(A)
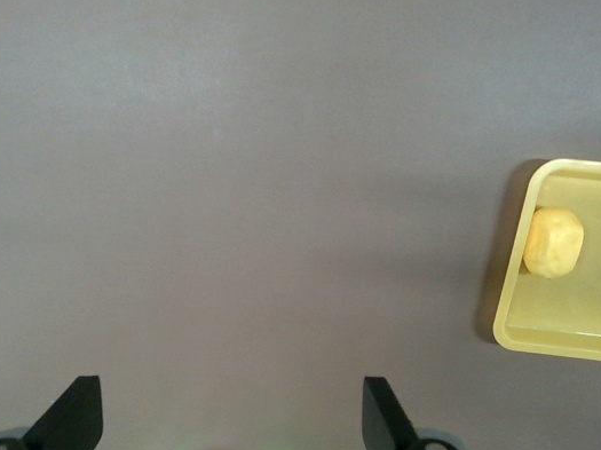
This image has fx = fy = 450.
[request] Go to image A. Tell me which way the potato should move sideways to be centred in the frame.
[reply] left
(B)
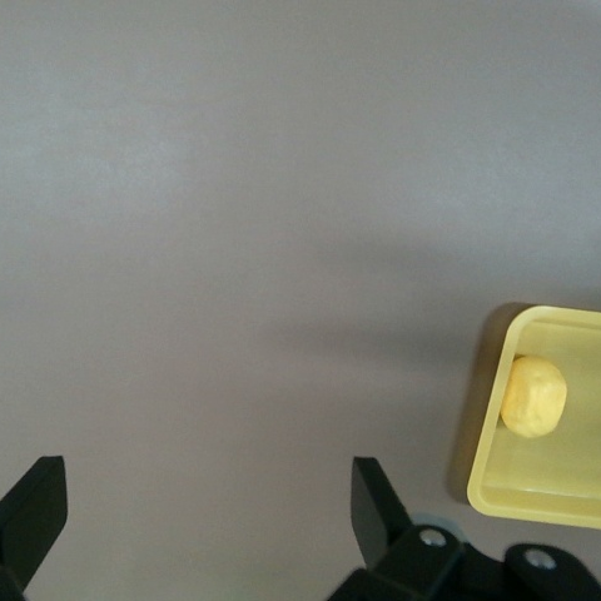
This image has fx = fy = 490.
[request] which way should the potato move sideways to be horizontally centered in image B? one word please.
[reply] left
